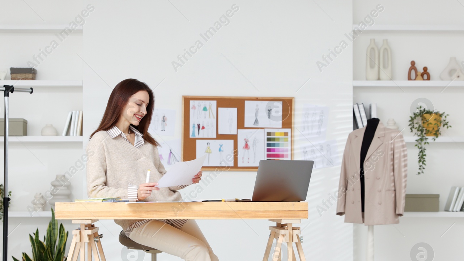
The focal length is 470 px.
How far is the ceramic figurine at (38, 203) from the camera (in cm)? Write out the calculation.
Edges: (38, 192), (38, 211)
Physical size ≈ 14.8 cm
Apparent size = 211 - 192 = 19 px
Depth = focal length * physical size / apparent size = 470 * 14.8 / 19 = 366.1 cm
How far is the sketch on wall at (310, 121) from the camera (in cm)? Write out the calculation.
Edges: (312, 105), (312, 140)
Physical size ≈ 28.3 cm
Apparent size = 140 - 105 = 35 px
Depth = focal length * physical size / apparent size = 470 * 28.3 / 35 = 380.0 cm
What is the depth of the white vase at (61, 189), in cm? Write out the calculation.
Edges: (64, 174), (52, 207)
Physical size ≈ 28.1 cm
Apparent size = sqrt((64 - 52)^2 + (207 - 174)^2) = 35 px
Depth = focal length * physical size / apparent size = 470 * 28.1 / 35 = 377.3 cm
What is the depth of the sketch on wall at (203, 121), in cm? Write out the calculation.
Edges: (203, 100), (203, 138)
Physical size ≈ 30.1 cm
Apparent size = 138 - 100 = 38 px
Depth = focal length * physical size / apparent size = 470 * 30.1 / 38 = 372.3 cm
